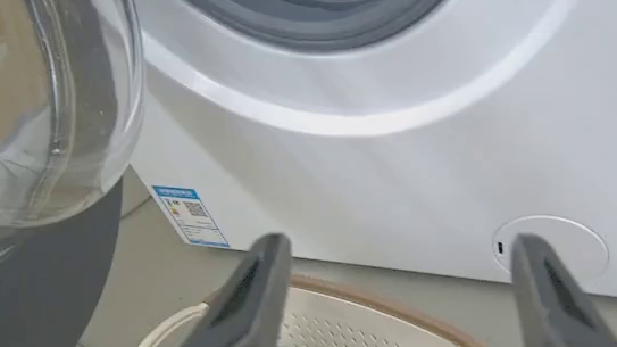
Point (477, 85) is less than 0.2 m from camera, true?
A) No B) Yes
A
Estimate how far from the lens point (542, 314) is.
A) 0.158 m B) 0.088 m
B
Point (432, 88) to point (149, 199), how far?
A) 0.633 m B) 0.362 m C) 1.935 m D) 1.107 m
A
